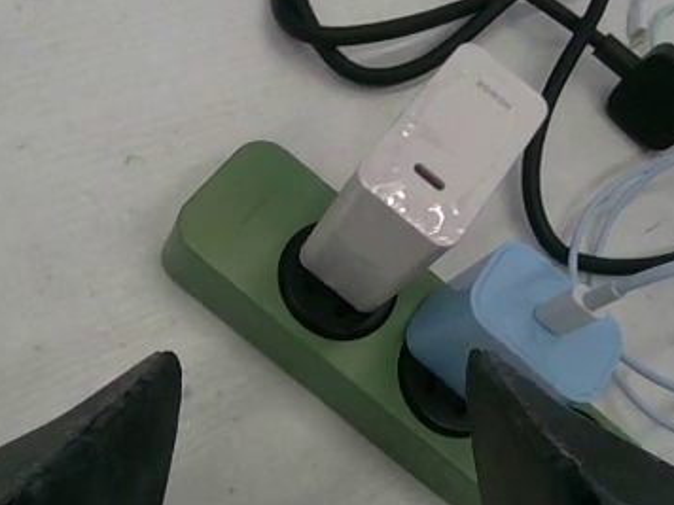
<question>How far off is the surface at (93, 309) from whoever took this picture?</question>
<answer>The depth is 22.1 centimeters.</answer>
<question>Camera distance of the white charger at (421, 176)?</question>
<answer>Around 16.7 centimeters.</answer>
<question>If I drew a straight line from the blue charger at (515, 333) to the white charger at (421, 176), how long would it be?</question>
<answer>Around 4.6 centimeters, point to point.</answer>
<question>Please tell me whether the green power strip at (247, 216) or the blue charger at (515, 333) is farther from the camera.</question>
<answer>The green power strip is further.</answer>
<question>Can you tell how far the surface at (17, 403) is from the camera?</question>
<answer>20.6 centimeters from the camera.</answer>
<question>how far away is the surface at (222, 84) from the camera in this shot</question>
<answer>It's roughly 25.9 centimeters from the lens.</answer>
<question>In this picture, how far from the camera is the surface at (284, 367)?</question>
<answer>23.0 centimeters.</answer>
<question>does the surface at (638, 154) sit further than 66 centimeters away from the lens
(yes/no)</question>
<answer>No.</answer>
